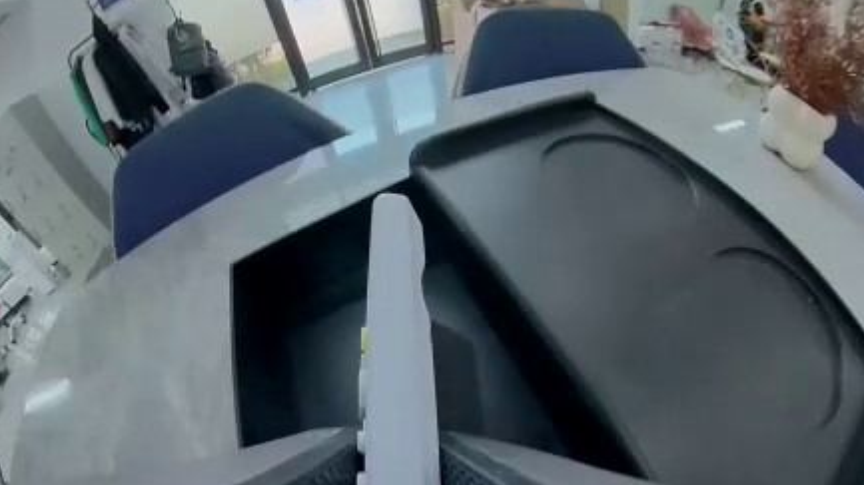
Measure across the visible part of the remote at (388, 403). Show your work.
Real size: about 2.4 cm
Endpoints: (359, 405), (435, 402)
Apparent size = sqrt((435 - 359)^2 + (405 - 402)^2) = 76 px
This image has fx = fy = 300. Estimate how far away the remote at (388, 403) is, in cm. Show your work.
Distance from the camera = focal length * real size / apparent size = 300 * 2.4 / 76 = 9.5 cm
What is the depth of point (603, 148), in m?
0.152
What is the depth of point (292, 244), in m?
0.179
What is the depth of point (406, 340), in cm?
10.0
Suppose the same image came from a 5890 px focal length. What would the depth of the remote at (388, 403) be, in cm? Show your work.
Distance from the camera = focal length * real size / apparent size = 5890 * 2.4 / 76 = 186.0 cm
